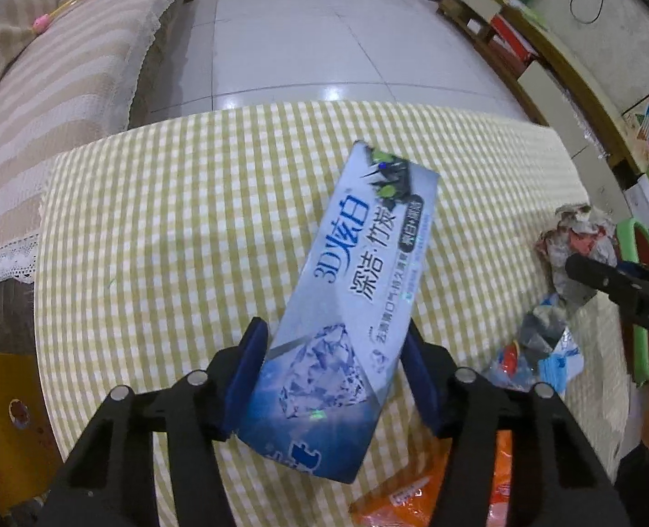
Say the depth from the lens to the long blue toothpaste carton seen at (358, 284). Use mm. Depth: 112 millimetres.
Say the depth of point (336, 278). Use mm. Depth: 112 millimetres.
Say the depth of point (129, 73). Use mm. Depth: 289 millimetres.
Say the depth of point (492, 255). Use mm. Depth: 170 millimetres.
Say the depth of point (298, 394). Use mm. Depth: 96 millimetres.
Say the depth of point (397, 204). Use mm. Depth: 125 millimetres.
